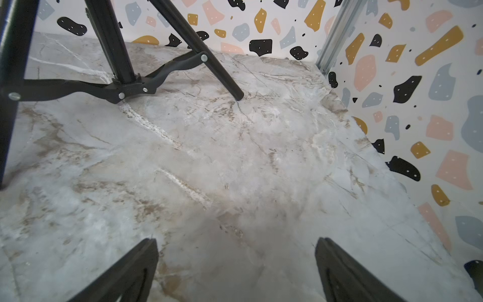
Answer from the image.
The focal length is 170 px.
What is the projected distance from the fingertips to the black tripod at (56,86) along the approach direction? 3.8 inches
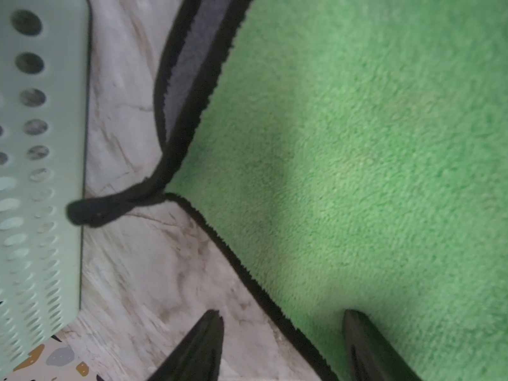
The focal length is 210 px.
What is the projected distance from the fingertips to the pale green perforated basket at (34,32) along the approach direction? 1.4 inches
